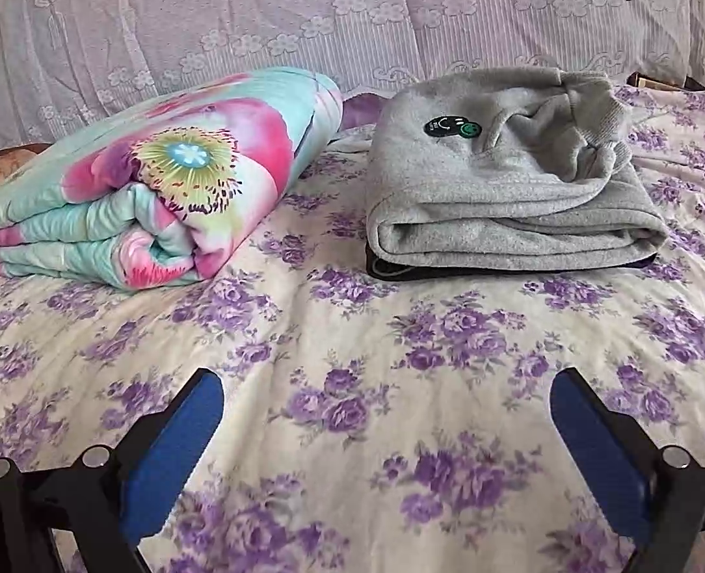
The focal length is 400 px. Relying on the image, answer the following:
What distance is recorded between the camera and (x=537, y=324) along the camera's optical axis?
0.229 metres

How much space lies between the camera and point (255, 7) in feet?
1.666

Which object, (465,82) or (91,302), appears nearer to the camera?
(91,302)

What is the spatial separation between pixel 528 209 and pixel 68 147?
1.664 ft

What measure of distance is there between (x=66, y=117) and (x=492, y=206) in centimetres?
84.0

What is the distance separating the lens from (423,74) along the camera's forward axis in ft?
1.809

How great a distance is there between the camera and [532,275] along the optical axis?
0.909 feet

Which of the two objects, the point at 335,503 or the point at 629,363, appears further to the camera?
the point at 629,363

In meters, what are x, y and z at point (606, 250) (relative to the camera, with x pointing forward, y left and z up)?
(0.255, -0.189, 0.025)

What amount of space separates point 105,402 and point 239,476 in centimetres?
9.2

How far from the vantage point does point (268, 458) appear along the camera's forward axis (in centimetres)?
17.2

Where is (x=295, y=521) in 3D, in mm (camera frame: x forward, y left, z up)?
(145, 25, -98)

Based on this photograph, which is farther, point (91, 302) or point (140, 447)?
point (91, 302)

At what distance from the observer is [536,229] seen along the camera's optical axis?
0.271 m

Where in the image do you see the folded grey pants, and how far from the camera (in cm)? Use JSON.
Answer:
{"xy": [510, 199], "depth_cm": 24.9}

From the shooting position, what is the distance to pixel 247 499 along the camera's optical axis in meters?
0.154

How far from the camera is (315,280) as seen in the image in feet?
0.952

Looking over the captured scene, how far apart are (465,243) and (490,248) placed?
0.018m
